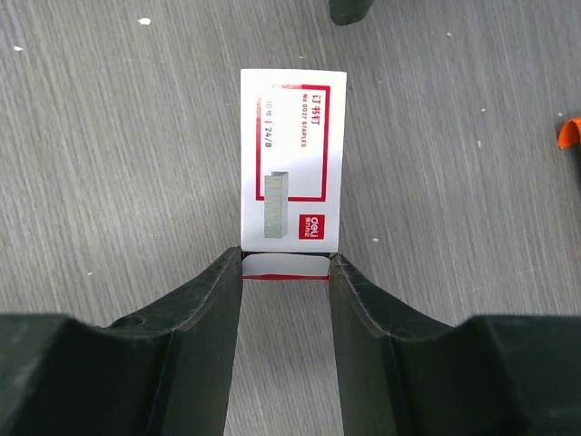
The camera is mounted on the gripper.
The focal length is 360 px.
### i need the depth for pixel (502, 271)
around 8.9 inches

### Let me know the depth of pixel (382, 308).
around 3.4 inches

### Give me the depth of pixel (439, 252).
around 8.6 inches

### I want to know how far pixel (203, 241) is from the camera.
around 7.6 inches

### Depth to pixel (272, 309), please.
around 7.9 inches

